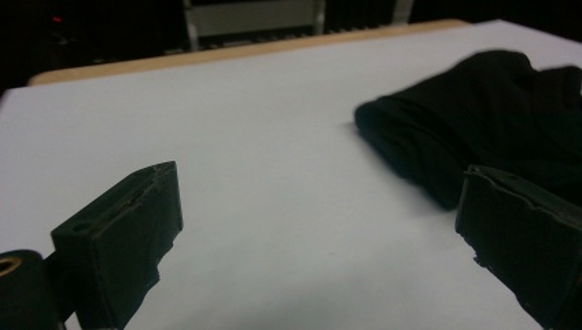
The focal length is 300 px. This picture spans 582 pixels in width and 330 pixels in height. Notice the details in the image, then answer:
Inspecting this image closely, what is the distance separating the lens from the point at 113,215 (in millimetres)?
64

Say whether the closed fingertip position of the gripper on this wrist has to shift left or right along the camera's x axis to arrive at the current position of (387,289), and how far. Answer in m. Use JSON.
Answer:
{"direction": "right", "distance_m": 0.044}

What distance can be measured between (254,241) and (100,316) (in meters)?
0.13

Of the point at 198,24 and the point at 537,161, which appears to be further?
the point at 198,24

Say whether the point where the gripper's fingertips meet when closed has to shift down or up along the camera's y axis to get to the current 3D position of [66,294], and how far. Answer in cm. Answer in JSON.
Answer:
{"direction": "down", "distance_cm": 1.8}

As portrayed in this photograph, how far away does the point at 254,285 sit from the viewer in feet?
0.54

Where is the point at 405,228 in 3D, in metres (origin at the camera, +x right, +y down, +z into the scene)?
(0.076, 0.042, 0.197)

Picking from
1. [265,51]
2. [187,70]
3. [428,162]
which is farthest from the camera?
[265,51]

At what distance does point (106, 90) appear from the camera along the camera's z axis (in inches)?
13.05

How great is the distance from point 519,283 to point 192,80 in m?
0.36

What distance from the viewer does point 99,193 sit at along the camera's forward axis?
0.21 meters

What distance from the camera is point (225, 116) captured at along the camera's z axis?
0.973ft

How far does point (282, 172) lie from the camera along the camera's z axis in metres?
0.24

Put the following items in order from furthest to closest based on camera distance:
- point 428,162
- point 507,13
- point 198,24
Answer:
point 198,24 → point 507,13 → point 428,162

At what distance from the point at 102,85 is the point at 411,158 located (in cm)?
33.8

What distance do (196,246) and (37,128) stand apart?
0.21 m

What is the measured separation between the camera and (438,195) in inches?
8.29

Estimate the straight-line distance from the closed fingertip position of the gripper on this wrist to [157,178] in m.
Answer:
0.06

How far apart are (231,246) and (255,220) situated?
0.03m

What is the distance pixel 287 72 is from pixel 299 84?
3.8 cm

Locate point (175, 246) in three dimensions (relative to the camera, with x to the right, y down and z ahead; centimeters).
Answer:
(-7.1, 5.0, 18.2)

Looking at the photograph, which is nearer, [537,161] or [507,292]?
[507,292]

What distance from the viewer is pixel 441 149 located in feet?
0.70

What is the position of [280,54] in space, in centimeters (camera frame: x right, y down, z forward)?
(-1.5, -15.8, 42.4)

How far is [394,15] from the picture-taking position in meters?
2.52

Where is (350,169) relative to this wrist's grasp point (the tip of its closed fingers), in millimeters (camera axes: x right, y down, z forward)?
(38, -4, 126)

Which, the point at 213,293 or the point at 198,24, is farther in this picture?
the point at 198,24
